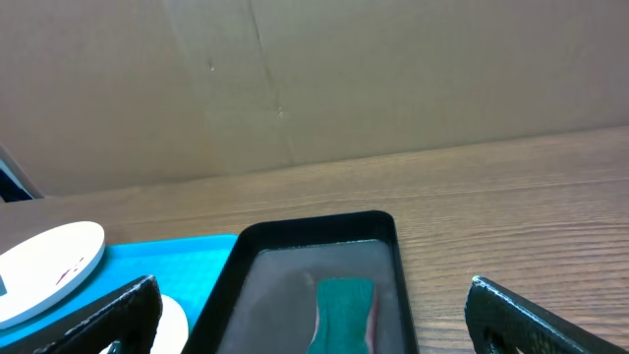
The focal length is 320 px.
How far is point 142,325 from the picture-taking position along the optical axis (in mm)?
85

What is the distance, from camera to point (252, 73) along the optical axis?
1.888ft

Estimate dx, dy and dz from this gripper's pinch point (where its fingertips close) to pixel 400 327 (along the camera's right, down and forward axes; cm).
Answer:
(7.8, 9.9, 18.4)

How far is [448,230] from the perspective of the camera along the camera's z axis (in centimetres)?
38.4

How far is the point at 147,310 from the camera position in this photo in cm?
8.8

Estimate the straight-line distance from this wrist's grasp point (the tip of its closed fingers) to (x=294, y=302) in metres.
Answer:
0.254

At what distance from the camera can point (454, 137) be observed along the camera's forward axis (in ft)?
1.906

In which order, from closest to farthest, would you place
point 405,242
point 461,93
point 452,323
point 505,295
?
point 505,295, point 452,323, point 405,242, point 461,93

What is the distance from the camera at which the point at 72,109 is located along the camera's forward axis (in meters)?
0.683

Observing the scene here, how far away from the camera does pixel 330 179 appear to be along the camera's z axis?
1.867 ft

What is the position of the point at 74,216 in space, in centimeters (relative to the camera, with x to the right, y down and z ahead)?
(-49.2, 8.5, 65.4)

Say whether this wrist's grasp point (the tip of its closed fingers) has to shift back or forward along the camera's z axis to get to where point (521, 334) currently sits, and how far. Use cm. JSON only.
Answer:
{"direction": "back", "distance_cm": 2.4}

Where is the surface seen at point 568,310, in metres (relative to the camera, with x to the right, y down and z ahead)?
(0.215, 0.113, 0.264)

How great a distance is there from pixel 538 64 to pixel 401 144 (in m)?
0.245

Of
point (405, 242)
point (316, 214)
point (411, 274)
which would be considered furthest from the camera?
point (316, 214)

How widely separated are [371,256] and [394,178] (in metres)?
0.193

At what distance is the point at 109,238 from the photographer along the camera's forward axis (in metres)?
0.539

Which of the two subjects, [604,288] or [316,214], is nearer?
[604,288]

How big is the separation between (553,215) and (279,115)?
450mm

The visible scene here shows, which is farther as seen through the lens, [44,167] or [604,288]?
[44,167]

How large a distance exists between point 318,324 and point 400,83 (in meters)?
0.426

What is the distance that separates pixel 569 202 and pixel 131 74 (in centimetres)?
73.9

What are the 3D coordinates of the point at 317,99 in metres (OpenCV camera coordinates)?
(0.011, -0.139, 0.583)

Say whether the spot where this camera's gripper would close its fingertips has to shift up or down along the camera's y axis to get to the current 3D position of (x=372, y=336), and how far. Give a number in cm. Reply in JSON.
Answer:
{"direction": "down", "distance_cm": 9.6}

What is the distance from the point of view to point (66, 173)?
0.788 meters

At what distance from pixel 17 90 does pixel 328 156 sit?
0.686 metres
